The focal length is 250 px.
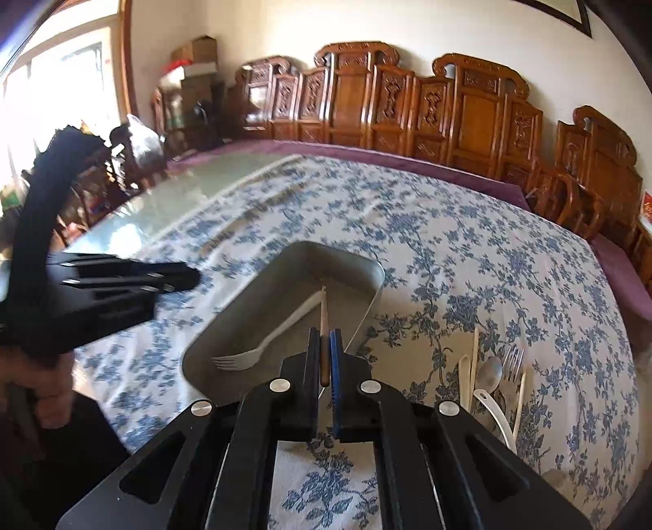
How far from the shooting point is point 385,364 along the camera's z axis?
0.780 feet

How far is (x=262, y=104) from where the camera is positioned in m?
1.424

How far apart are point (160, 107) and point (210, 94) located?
1.373ft

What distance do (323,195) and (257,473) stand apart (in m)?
0.525

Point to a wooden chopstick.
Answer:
(323, 309)

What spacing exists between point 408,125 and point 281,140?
81.4cm

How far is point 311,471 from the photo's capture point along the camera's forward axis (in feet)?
0.529

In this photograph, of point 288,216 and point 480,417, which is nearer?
point 480,417

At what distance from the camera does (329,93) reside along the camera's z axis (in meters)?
1.196

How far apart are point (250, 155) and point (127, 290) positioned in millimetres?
864

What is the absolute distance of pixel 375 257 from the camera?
0.362 meters

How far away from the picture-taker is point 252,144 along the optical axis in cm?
145.3

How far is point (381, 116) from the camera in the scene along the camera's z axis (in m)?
1.129

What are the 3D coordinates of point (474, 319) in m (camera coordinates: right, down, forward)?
(0.188, 0.055, 0.272)

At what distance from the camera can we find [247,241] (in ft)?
1.314

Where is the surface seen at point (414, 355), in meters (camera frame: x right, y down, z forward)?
(0.094, 0.084, 0.242)

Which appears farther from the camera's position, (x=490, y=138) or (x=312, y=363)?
(x=490, y=138)

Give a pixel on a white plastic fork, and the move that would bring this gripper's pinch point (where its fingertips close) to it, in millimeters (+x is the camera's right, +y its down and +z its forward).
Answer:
[252, 356], offset (-72, 43, 101)

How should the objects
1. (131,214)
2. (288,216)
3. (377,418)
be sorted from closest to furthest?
(377,418), (288,216), (131,214)
